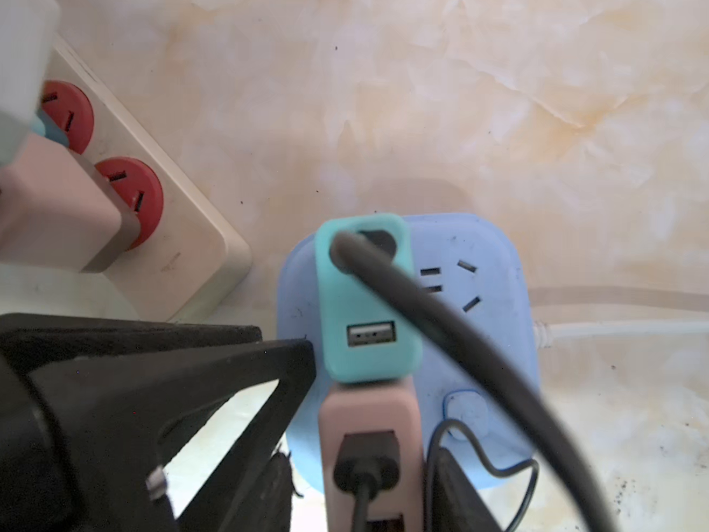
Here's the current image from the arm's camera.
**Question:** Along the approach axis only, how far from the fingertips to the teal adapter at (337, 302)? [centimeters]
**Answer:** Something like 1.7 cm.

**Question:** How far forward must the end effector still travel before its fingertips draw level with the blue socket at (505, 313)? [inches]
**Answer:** It's 2.1 in.

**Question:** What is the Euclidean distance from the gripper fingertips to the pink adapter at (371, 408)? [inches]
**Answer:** Close to 0.7 in.

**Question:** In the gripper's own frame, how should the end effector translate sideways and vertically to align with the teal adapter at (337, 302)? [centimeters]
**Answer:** Move 0.7 cm left and 3.8 cm up.

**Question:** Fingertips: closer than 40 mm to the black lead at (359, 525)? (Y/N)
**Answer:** Y.

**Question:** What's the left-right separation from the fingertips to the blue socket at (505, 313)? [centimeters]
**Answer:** 5.5 cm right, approximately.

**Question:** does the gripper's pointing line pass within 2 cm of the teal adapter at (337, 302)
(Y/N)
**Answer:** N.

